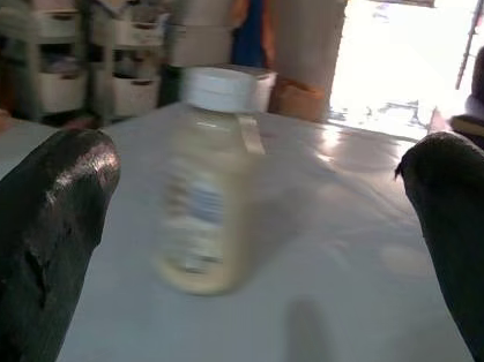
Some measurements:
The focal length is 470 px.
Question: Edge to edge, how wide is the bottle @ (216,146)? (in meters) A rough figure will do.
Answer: My estimate is 0.05 meters.

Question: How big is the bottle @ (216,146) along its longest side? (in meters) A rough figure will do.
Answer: Best guess, 0.13 meters.

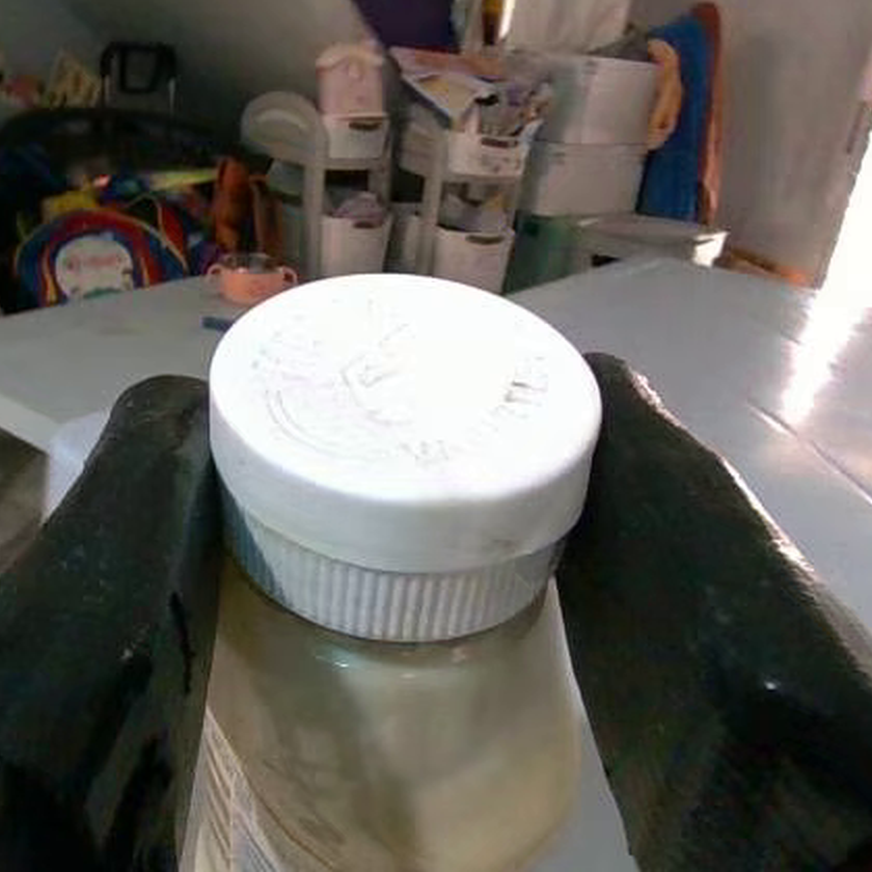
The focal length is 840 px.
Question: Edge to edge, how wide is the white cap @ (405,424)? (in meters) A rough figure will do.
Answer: My estimate is 0.03 meters.

